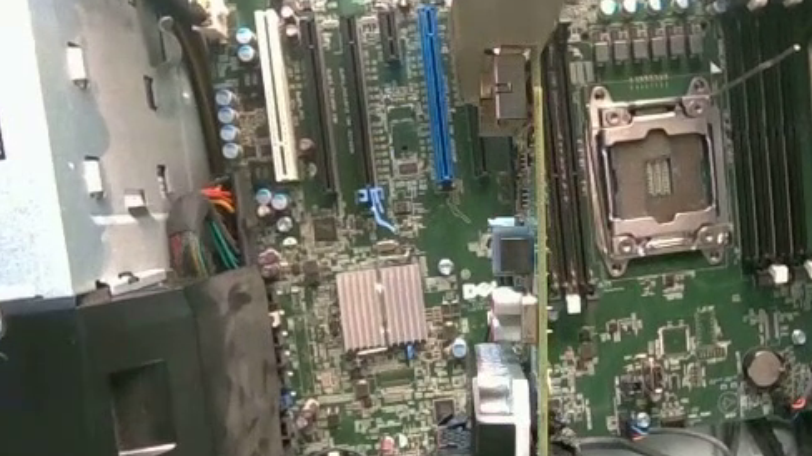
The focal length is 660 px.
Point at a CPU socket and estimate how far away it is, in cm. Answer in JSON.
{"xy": [658, 152], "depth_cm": 35.7}
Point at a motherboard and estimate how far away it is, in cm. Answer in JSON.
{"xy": [395, 248], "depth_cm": 35.1}
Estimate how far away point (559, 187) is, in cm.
35.4
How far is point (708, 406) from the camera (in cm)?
37.1
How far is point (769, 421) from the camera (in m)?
0.389
